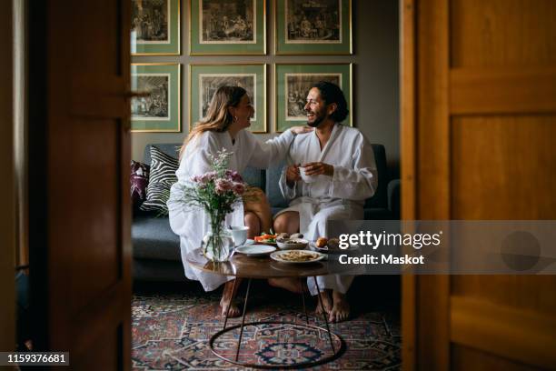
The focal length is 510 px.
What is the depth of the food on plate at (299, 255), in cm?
243.0
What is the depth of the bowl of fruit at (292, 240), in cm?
263.5
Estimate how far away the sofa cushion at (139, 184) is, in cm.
365.0
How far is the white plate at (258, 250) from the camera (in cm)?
260.4
